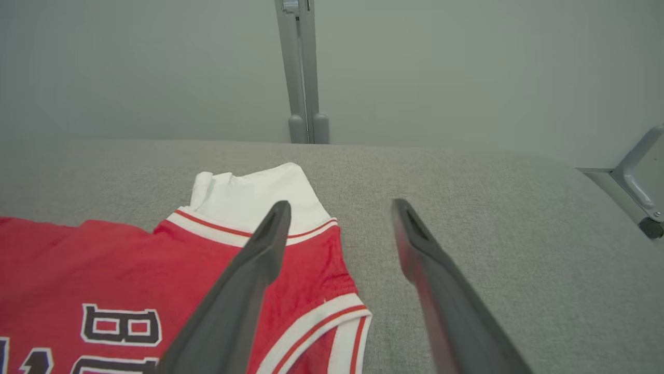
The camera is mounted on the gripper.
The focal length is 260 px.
In terms of depth, which comes first from the camera: the spot at pixel (439, 177) or the spot at pixel (179, 119)? Answer in a sentence.
The closer one is the spot at pixel (439, 177).

The spot at pixel (339, 112) closer than the spot at pixel (355, 28)? True or false?
false

I want to know how far the spot at pixel (608, 284) is from the camera. Answer in cm. Tell me briefly.
21.3 centimeters or so.

What depth does the camera see the spot at pixel (227, 223) at (cm)? Answer in a sentence.
That's 23.1 centimeters.

Tell me the distance from the viewpoint to the spot at pixel (490, 57). Answer in cm. Answer in a sentence.
I'd estimate 53.2 centimeters.

How distant is the spot at pixel (439, 177) from the spot at pixel (179, 119) (cm)? Tell me briefly.
Roughly 62.6 centimeters in a straight line.

